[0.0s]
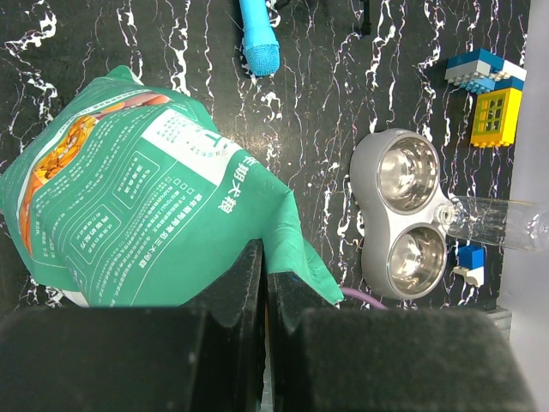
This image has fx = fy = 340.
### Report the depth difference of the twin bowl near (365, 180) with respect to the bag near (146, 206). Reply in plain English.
35.5 centimeters more distance.

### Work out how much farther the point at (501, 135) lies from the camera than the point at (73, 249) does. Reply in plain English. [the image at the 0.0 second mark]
Something like 39.9 centimeters.

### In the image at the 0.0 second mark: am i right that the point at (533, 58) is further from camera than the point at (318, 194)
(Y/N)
Y

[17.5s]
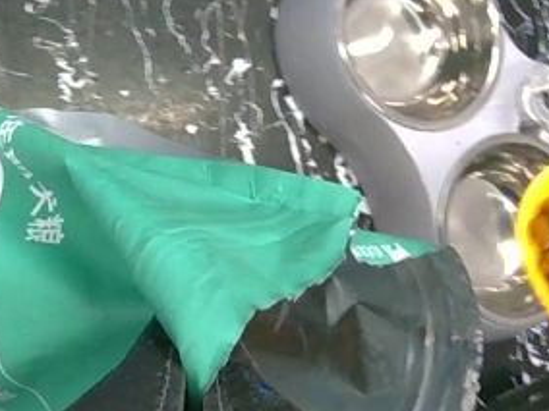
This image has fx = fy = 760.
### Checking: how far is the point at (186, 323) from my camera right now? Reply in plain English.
Around 11.3 centimeters.

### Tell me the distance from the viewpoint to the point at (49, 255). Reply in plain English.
Roughly 15.8 centimeters from the viewpoint.

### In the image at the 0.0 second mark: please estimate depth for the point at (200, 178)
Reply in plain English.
Its depth is about 18.6 centimeters.

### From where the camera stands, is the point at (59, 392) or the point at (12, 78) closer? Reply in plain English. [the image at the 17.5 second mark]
That's the point at (59, 392).

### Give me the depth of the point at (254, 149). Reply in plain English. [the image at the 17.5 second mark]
I'd say 51.0 centimeters.

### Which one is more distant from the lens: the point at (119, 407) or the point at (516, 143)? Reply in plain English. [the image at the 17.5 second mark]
The point at (516, 143) is farther.

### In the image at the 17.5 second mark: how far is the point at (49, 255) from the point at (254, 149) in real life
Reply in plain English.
About 35.7 centimeters apart.

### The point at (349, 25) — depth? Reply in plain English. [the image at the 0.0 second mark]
Its depth is about 53.3 centimeters.

